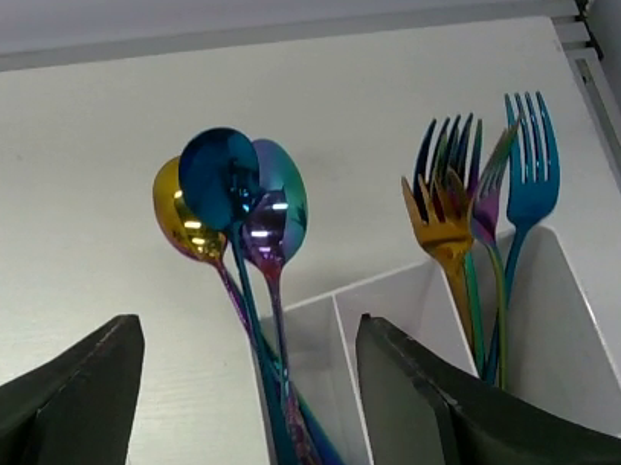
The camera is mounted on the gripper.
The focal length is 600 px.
Does the gold fork lie closer than 20 centimeters to the tips of the claw? Answer yes or no.
Answer:
Yes.
